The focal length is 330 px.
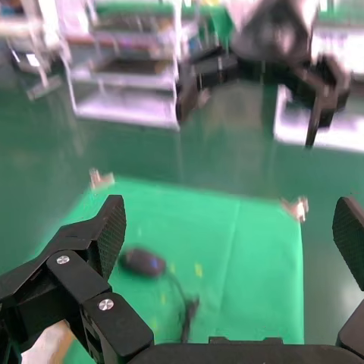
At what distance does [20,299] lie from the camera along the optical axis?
0.098 meters

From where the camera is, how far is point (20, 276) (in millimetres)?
103

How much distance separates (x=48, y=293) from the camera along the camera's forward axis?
0.335 feet

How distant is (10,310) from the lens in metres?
0.095

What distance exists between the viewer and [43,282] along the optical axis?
0.347 ft
